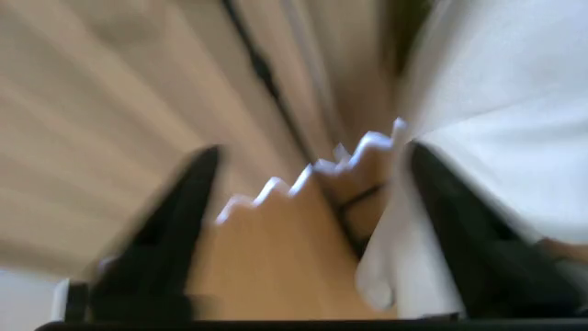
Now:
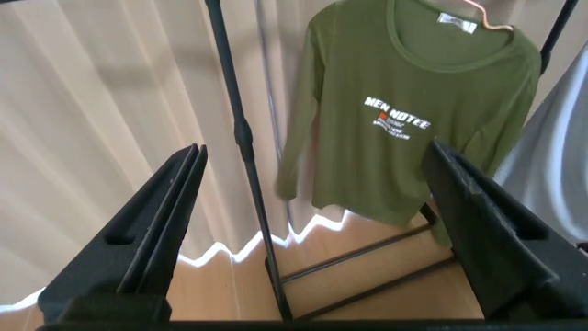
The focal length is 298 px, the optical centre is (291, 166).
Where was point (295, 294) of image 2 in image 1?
[355, 219]
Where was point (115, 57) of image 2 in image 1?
[105, 9]
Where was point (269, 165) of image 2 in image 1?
[304, 94]
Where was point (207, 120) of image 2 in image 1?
[225, 59]
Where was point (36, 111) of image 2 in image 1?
[56, 89]
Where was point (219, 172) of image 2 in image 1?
[252, 112]
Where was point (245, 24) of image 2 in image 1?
out of view
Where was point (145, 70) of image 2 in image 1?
[142, 16]
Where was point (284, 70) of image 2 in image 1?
out of view
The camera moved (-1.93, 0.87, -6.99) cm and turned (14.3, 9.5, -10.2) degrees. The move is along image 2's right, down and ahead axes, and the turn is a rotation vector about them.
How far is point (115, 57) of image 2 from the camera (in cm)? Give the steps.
Same point in image 1: (105, 9)
Lens distortion: small
Corrected for the turn = (105, 9) rotated by (-14.3, -9.5, 10.2) degrees = (81, 49)
Shift in x = 81 − 115 = -34 px
Pixels from centre = 81 − 291 = -210 px
Depth = (focal length × move right − pixels from centre × move ahead) / shift = (298 × (-1.93) − (-210) × (-6.99)) / (-34) = (-575.14 − 1467.9) / (-34) = -2043.04 / (-34) = 60.1 cm
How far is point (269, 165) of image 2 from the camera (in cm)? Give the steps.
Same point in image 1: (304, 94)
Lens distortion: small
Corrected for the turn = (304, 94) rotated by (-14.3, -9.5, 10.2) degrees = (260, 168)
Shift in x = 260 − 269 = -9 px, too small to triangulate
Depth by eye ≈ 90.6 cm
